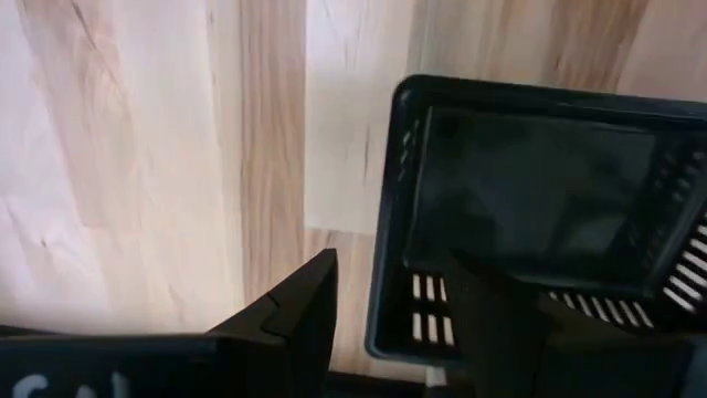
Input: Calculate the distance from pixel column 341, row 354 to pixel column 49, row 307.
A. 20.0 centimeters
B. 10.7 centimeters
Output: A
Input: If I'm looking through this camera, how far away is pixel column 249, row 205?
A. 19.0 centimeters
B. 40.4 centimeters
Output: A
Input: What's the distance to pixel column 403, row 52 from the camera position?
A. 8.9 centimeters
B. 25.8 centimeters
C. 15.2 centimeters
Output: C
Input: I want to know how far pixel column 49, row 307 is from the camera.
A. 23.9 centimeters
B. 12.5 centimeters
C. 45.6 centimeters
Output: A
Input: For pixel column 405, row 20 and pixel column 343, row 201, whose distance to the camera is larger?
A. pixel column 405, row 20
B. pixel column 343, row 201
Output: B
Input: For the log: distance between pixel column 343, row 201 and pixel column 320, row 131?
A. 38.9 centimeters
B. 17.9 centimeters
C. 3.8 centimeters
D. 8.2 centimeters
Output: C
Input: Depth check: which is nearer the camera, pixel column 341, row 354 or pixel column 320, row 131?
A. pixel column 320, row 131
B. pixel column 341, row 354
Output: A
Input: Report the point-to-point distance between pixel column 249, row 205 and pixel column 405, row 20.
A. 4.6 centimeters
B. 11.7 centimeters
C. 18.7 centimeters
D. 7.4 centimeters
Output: B
